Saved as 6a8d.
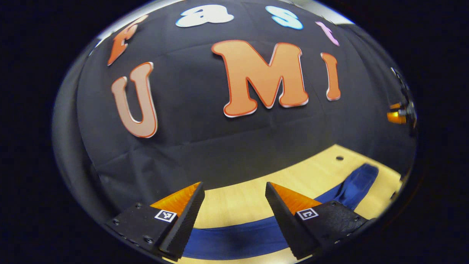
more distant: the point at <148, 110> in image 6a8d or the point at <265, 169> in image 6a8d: point at <265, 169> in image 6a8d
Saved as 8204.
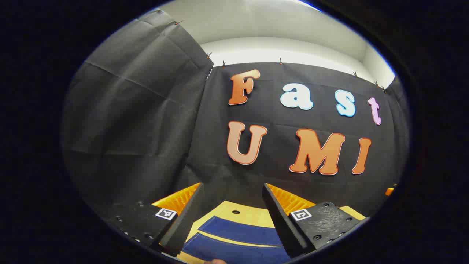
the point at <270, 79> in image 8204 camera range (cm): 72
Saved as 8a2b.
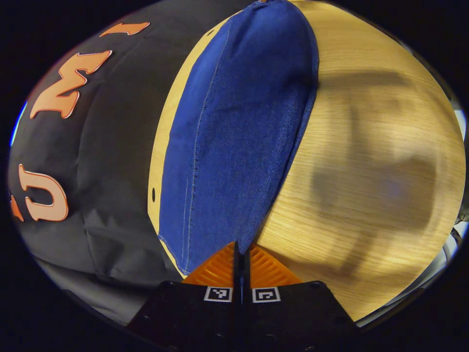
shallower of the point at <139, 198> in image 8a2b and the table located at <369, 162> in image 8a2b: table located at <369, 162> in image 8a2b
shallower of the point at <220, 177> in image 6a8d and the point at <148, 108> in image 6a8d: point at <148, 108> in image 6a8d
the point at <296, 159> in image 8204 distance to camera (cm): 63
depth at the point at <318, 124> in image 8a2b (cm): 9
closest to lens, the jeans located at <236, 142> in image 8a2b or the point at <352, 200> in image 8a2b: point at <352, 200> in image 8a2b
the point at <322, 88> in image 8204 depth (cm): 58
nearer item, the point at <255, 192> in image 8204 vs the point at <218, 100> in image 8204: point at <255, 192> in image 8204
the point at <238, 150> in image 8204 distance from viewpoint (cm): 78
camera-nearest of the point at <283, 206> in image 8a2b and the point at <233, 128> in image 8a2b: point at <283, 206> in image 8a2b
